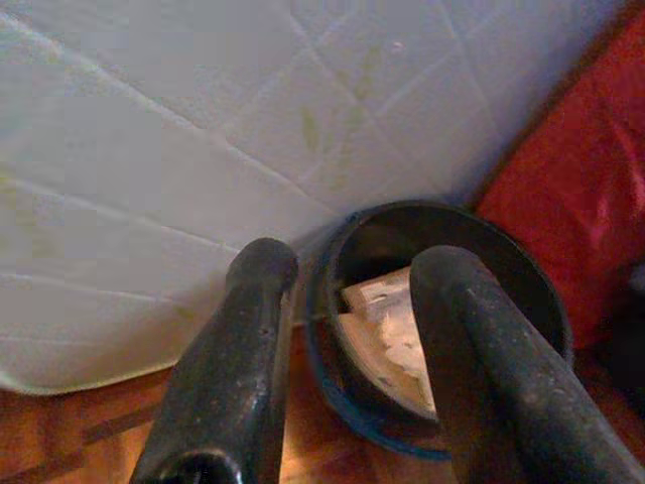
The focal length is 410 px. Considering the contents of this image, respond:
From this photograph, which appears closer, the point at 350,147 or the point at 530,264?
the point at 350,147

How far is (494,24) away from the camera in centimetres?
29.3

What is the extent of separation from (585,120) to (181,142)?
1.237ft

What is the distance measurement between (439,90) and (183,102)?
194mm

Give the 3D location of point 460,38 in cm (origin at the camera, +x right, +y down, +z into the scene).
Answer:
(9.5, -14.4, 28.8)

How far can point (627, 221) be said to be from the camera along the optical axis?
39.3 centimetres

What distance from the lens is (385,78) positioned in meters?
0.29

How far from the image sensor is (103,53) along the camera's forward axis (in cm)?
20.1

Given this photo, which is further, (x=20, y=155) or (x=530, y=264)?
(x=530, y=264)

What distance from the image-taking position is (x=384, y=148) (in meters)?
0.35

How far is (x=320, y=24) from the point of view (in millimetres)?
235

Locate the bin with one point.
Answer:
(524, 292)

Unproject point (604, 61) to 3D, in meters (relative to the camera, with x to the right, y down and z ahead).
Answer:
(0.252, -0.164, 0.369)

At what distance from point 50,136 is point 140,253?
121 mm

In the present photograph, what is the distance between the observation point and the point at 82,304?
34.4 centimetres

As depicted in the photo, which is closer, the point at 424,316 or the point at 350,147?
the point at 424,316

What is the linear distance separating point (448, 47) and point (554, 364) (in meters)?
0.28

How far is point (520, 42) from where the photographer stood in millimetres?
318
